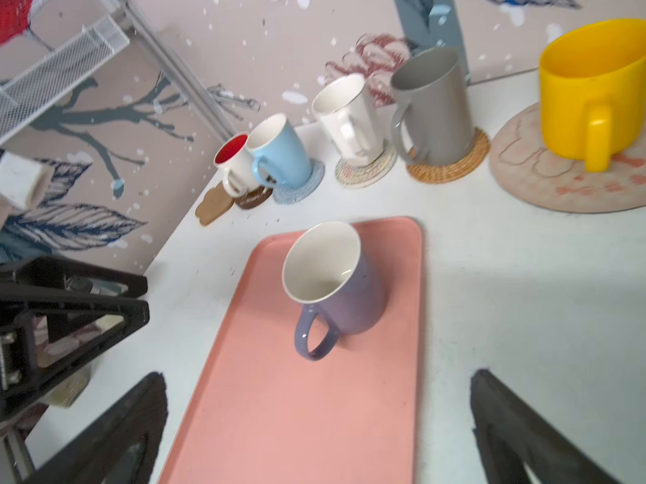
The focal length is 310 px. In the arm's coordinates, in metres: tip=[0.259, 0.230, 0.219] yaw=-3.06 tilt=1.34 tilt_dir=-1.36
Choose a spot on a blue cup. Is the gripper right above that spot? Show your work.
Blue cup: at (276, 146)
Spot straight below the gripper: below the image
Error right in the image ≈ -0.124 m
Error up in the image ≈ 0.381 m
Image right, in the arm's axes = (cos(yaw), sin(yaw)) = (cos(-3.06), sin(-3.06)) = (-0.997, -0.082)
Image up, in the arm's axes = (-sin(yaw), cos(yaw)) = (0.082, -0.997)
Move = error right × image right + error up × image up = -0.124 × (-0.997, -0.082) + 0.381 × (0.082, -0.997) = (0.155, -0.370) m
Target = tip + move = (0.259, 0.230) + (0.155, -0.370) = (0.414, -0.140) m
Length of the move = √(0.155² + (-0.370)²) = 0.401 m
Lined up (within 0.02 m)? 0.401 ≥ 0.02, so no
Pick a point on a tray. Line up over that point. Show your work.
Tray: at (288, 420)
Spot straight below the gripper: below the image
Error right in the image ≈ -0.141 m
Error up in the image ≈ 0.060 m
Image right, in the arm's axes = (cos(yaw), sin(yaw)) = (cos(-3.06), sin(-3.06)) = (-0.997, -0.082)
Image up, in the arm's axes = (-sin(yaw), cos(yaw)) = (0.082, -0.997)
Move = error right × image right + error up × image up = -0.141 × (-0.997, -0.082) + 0.060 × (0.082, -0.997) = (0.145, -0.048) m
Target = tip + move = (0.259, 0.230) + (0.145, -0.048) = (0.404, 0.182) m
Length of the move = √(0.145² + (-0.048)²) = 0.153 m
Lined up to begin with (within 0.02 m)? 0.153 ≥ 0.02, so no
